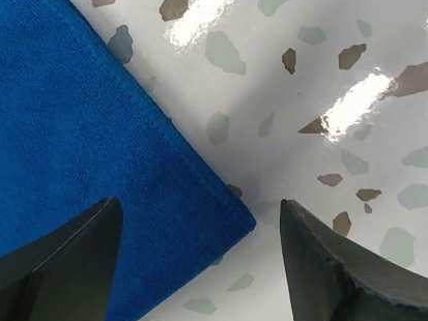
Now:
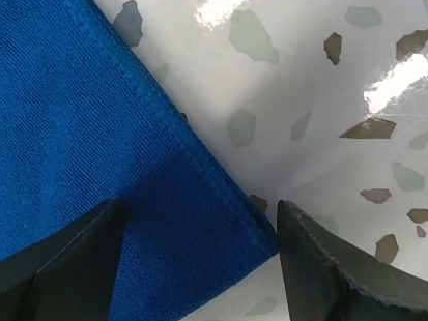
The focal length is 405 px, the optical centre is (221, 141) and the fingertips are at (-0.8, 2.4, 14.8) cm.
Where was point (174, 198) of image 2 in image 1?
[163, 188]
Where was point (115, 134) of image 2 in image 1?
[113, 135]
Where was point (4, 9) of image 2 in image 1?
[18, 34]
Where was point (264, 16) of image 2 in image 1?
[233, 36]
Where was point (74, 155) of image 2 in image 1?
[77, 155]
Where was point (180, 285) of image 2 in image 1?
[171, 263]
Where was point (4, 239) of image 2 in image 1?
[13, 233]
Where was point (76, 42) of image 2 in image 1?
[79, 60]
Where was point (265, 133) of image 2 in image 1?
[238, 131]
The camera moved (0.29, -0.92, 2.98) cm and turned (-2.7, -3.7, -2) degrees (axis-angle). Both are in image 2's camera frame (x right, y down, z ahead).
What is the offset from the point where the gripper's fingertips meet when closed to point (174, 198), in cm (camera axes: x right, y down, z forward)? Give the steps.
Same point in image 1: (163, 188)
Lens distortion: small
With the camera's turn undone = (163, 188) rotated by (2.7, 3.7, 2) degrees = (188, 167)
Shift in y = 167 - 198 = -31 px
Pixels from centre = 167 - 141 = 26 px
Depth = (focal length × move down - pixels from centre × move ahead) / shift = (405 × (-0.92) - 26 × 2.98) / (-31) = (-372.6 - 77.48) / (-31) = -450.08 / (-31) = 14.5 cm
Right of the camera = (x - centre x) × depth / focal length = (174 - 221) × 14.5 / 405 = -1.7 cm
Down from the camera = (y - centre y) × depth / focal length = (198 - 141) × 14.5 / 405 = 2.0 cm
Offset = (right, down, depth) - fingertips = (-1.7, 2.0, 14.5) - (-0.8, 2.4, 14.8) = (-0.9, -0.4, -0.3) cm
If I closed now, would that point be between the fingertips? yes
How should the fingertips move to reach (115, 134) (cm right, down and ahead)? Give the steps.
Same point in image 1: (113, 135)
Lens distortion: small
With the camera's turn undone = (113, 135) rotated by (2.7, 3.7, 2) degrees = (141, 113)
Shift in x = 141 - 115 = 26 px
Pixels from centre = 141 - 221 = -80 px
Depth = (focal length × move right - pixels from centre × move ahead) / shift = (405 × 0.29 - (-80) × 2.98) / 26 = (117.45 - (-238.4)) / 26 = 355.85 / 26 = 13.7 cm
Right of the camera = (x - centre x) × depth / focal length = (115 - 221) × 13.7 / 405 = -3.6 cm
Down from the camera = (y - centre y) × depth / focal length = (134 - 141) × 13.7 / 405 = -0.2 cm
Offset = (right, down, depth) - fingertips = (-3.6, -0.2, 13.7) - (-0.8, 2.4, 14.8) = (-2.8, -2.6, -1.1) cm
If I closed now, would that point be between the fingertips? no
